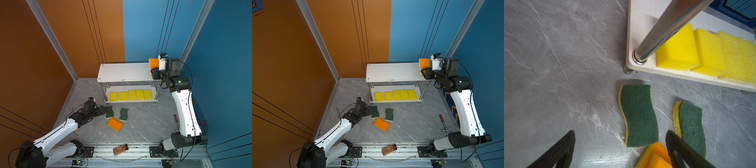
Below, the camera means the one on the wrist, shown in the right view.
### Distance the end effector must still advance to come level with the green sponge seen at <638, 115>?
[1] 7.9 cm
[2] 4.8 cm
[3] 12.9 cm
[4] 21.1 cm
1

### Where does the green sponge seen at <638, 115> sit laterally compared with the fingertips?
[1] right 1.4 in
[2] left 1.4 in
1

